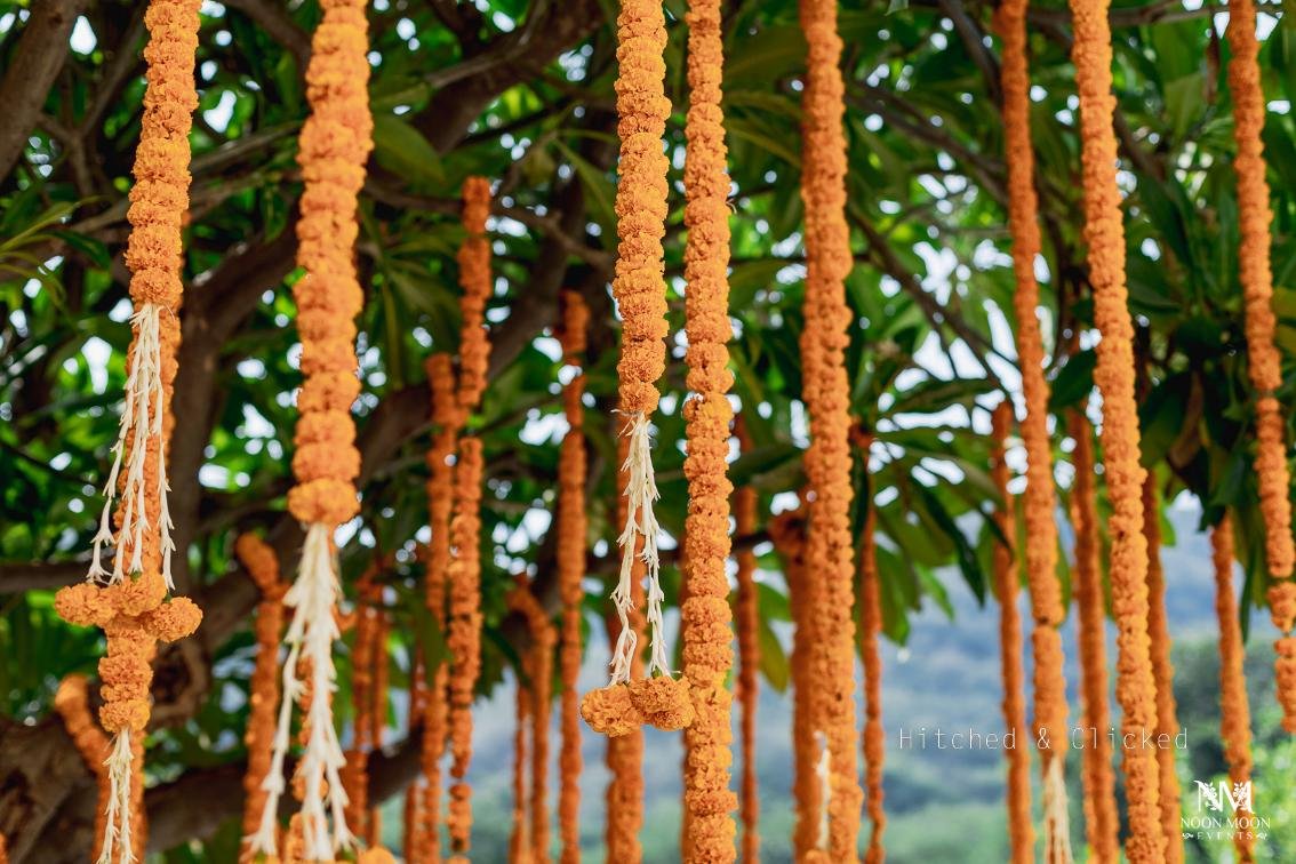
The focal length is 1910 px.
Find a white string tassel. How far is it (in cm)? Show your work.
Location: (135, 485)
Opposite edges: (119, 581), (151, 303)
Span in pixels = √((151 − 119)² + (581 − 303)²) = 280 px
True span ≈ 27.0 cm
Distance from the camera = focal length × true span / span in pixels = 1910 × 27.0 / 280 = 184.2 cm
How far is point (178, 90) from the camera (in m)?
1.86
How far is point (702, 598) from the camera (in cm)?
188.4
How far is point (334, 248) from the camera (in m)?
1.73
